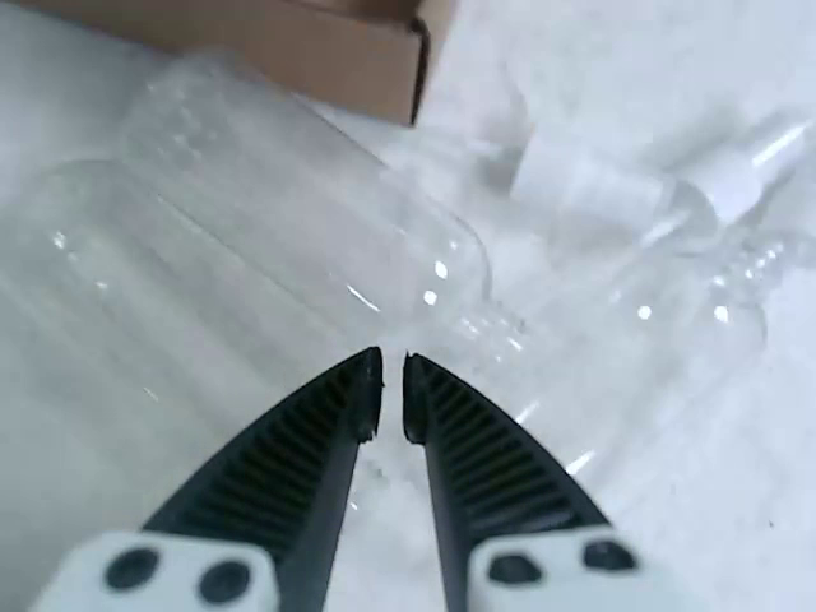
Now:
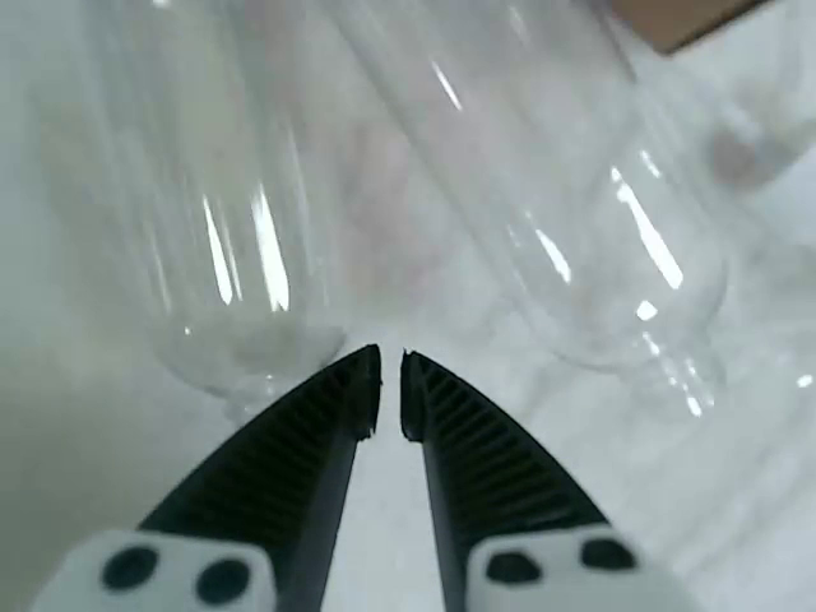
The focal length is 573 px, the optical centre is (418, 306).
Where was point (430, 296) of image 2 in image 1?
[302, 359]
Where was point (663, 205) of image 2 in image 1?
[461, 228]
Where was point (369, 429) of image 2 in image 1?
on the gripper
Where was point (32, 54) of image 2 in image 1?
out of view
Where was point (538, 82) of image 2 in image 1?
[329, 174]
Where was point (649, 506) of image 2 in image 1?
hidden
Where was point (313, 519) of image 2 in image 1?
on the gripper
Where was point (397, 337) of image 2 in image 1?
hidden
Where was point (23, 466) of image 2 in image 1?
out of view
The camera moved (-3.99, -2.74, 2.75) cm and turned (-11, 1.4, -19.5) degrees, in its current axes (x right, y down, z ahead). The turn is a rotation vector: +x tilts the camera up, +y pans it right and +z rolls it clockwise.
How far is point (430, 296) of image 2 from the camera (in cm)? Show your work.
Match in image 1: (302, 359)
Lens distortion: small
With the camera's turn undone = (302, 359) rotated by (11, -1.4, 19.5) degrees = (294, 206)
Disparity in x = 294 - 430 = -136 px
Pixels from centre = 294 - 418 = -124 px
Depth = (focal length * move right - pixels from centre * move ahead) / disparity = (573 * (-3.99) - (-124) * 2.75) / (-136) = (-2286.27 - (-341)) / (-136) = -1945.27 / (-136) = 14.3 cm
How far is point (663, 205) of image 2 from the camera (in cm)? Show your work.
Match in image 1: (461, 228)
Lens distortion: small
With the camera's turn undone = (461, 228) rotated by (11, -1.4, 19.5) degrees = (492, 132)
Disparity in x = 492 - 663 = -171 px
Pixels from centre = 492 - 418 = 74 px
Depth = (focal length * move right - pixels from centre * move ahead) / disparity = (573 * (-3.99) - 74 * 2.75) / (-171) = (-2286.27 - 203.5) / (-171) = -2489.77 / (-171) = 14.6 cm
